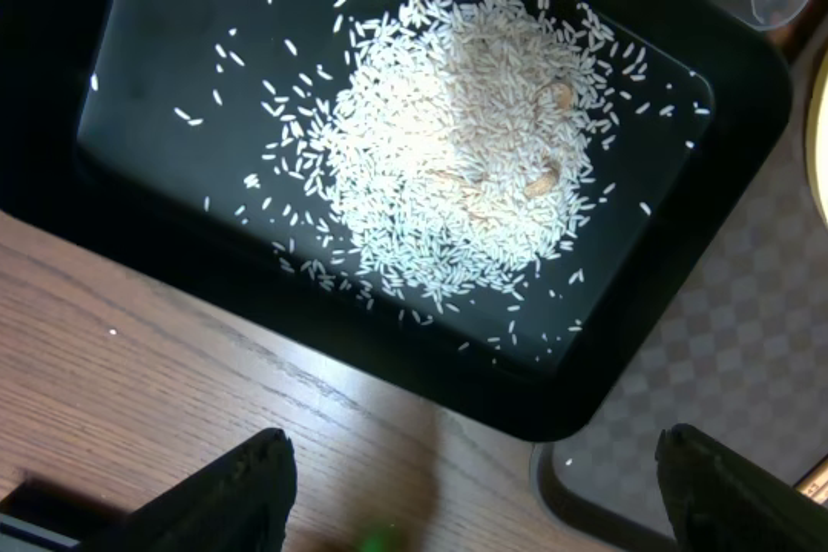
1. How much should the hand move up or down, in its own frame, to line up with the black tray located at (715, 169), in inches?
up by 0.8 in
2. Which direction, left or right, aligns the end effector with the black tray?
right
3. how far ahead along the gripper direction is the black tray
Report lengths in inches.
~5.7 in
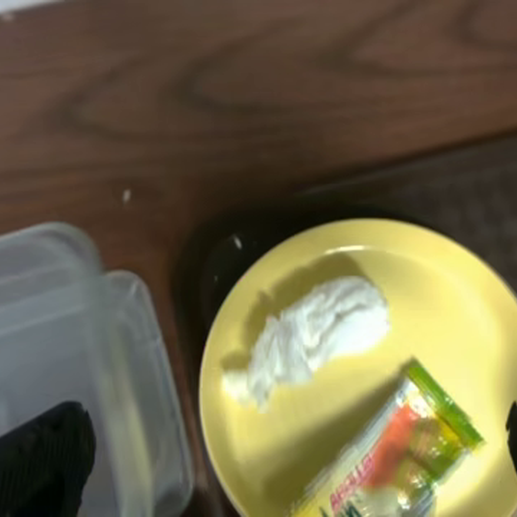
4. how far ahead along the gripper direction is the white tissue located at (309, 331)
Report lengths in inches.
~5.3 in
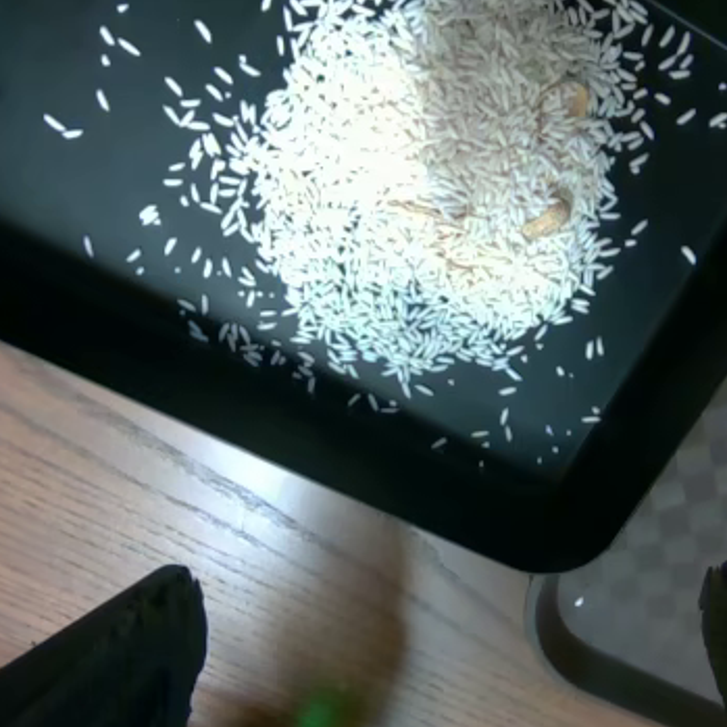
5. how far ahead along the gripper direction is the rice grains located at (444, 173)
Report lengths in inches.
~6.0 in
